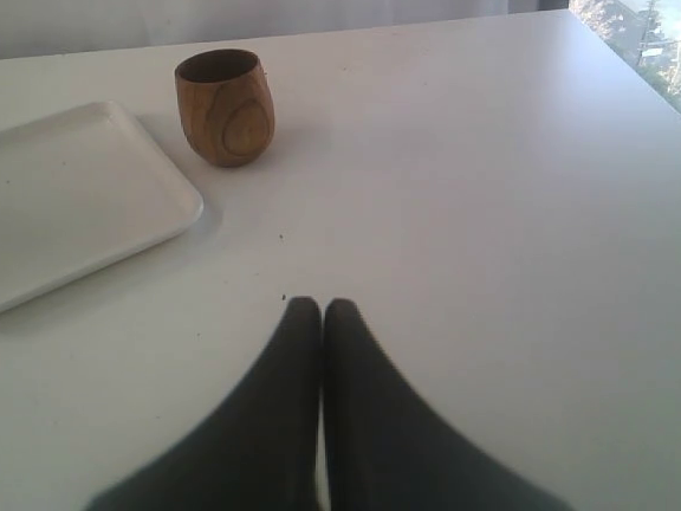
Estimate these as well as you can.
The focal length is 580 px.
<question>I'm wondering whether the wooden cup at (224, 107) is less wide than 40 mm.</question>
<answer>Nope</answer>
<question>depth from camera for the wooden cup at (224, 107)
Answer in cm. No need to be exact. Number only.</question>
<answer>47</answer>
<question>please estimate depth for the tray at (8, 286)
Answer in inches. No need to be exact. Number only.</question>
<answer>16</answer>
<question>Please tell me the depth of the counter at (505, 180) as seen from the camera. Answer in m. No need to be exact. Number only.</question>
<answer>0.44</answer>
